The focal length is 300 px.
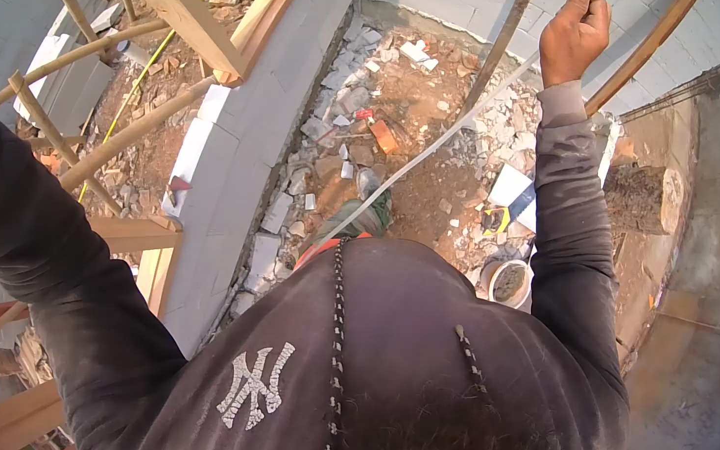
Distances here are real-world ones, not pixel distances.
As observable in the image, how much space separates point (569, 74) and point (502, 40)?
720mm

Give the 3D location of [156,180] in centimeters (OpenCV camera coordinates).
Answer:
(-112.1, -23.2, 138.6)

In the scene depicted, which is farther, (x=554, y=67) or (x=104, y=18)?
(x=104, y=18)

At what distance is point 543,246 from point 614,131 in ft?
5.77

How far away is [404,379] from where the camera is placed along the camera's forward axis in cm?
17.7

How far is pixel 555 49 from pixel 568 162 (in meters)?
0.13

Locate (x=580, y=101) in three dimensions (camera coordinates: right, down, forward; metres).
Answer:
(0.265, -0.139, 0.264)

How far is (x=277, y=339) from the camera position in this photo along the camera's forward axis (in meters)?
0.22

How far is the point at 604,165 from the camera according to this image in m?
1.32

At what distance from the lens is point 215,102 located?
72.2 cm

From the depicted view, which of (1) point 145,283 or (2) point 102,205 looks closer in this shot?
(1) point 145,283

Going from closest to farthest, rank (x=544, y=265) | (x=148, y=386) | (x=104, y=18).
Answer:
(x=148, y=386) → (x=544, y=265) → (x=104, y=18)

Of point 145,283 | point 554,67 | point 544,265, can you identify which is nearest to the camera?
point 554,67

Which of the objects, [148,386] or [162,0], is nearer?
[148,386]

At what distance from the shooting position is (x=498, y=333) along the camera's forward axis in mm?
226

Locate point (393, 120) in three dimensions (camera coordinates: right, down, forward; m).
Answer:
(0.175, -0.530, 1.468)

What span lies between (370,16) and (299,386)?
1868mm

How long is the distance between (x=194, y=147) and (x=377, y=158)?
0.88 m

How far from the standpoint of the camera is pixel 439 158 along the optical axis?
4.599 feet

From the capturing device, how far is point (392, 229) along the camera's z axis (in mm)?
1408

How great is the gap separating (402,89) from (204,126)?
1125 millimetres

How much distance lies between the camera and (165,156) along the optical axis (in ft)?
4.55

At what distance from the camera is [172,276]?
74.4 centimetres
